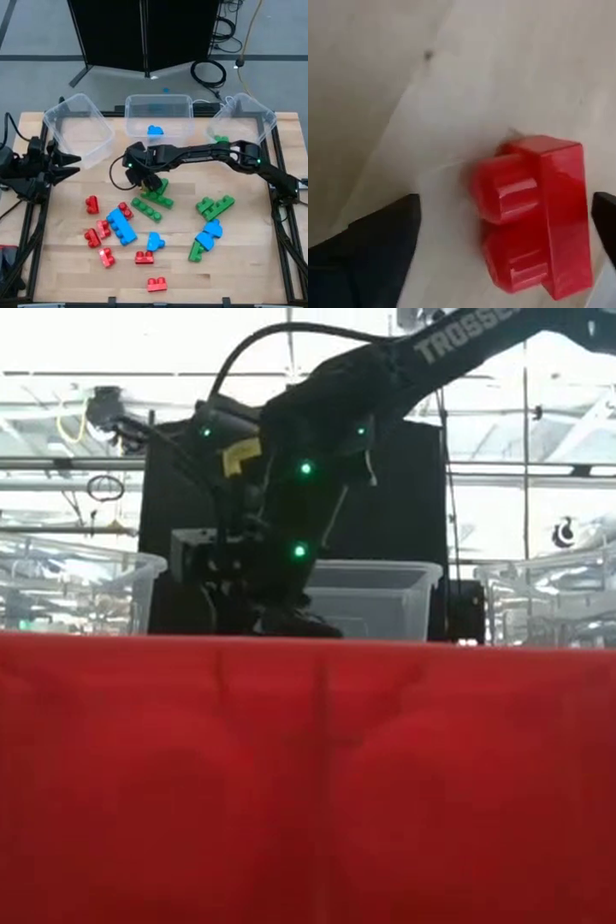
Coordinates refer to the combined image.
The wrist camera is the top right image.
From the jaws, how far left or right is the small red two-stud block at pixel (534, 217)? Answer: right 1 centimeter
